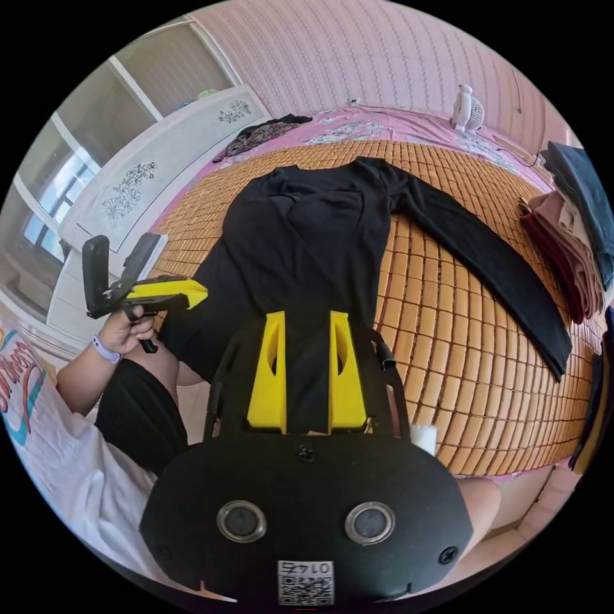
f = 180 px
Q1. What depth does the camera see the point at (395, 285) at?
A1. 21.7 centimeters.

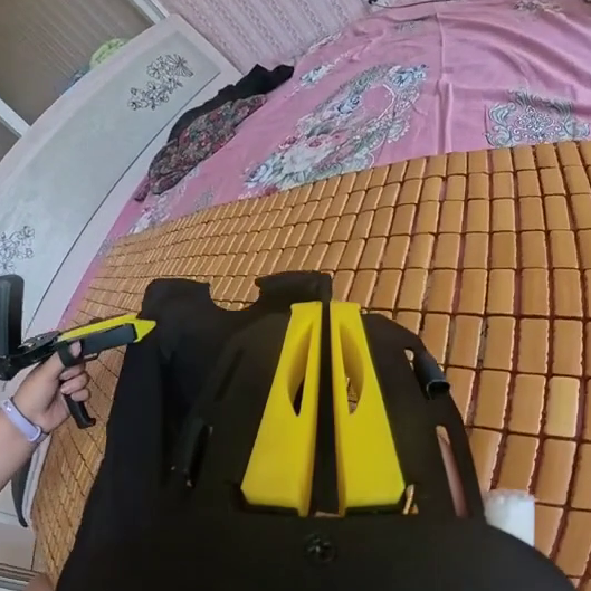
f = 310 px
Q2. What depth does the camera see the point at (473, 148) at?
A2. 27.2 centimeters.

